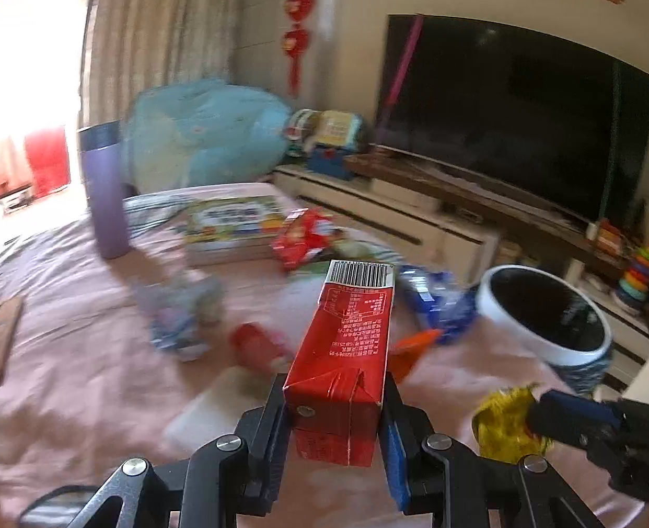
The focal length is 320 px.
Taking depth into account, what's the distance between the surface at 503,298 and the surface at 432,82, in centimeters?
About 118 centimeters.
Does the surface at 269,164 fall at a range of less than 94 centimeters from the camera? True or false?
False.
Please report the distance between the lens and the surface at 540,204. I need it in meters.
About 1.11 meters.
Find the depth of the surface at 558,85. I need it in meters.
About 0.86 meters.
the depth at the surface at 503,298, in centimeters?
About 47 centimeters.
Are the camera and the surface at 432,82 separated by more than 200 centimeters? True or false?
False.
